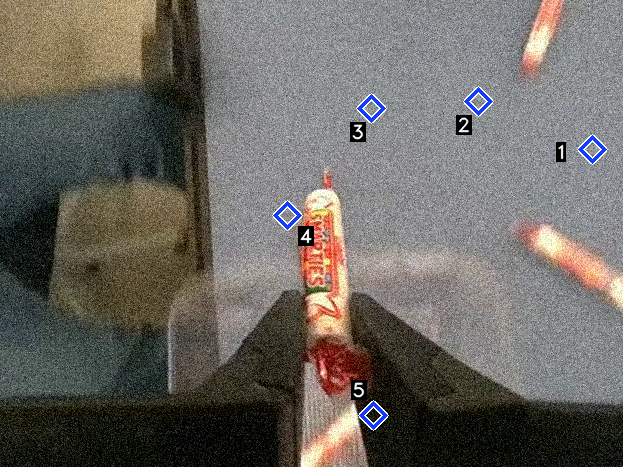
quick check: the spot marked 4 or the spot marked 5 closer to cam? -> The spot marked 5 is nearer.
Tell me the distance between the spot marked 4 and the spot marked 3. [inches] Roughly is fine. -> Straight line: 4in.
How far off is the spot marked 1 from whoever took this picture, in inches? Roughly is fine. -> 11in from the camera.
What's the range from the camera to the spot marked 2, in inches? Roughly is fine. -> The camera is 12in from the spot marked 2.
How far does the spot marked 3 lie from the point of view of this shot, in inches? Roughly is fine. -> About 12in.
